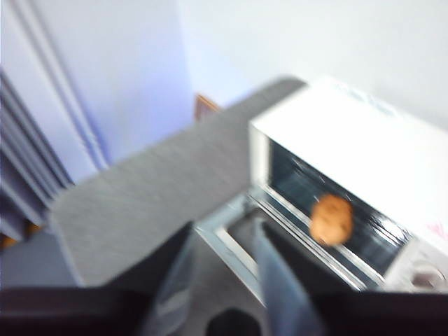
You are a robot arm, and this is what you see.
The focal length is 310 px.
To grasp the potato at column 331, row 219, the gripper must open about 0.062 m.
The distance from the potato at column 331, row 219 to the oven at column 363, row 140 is 0.136 m.
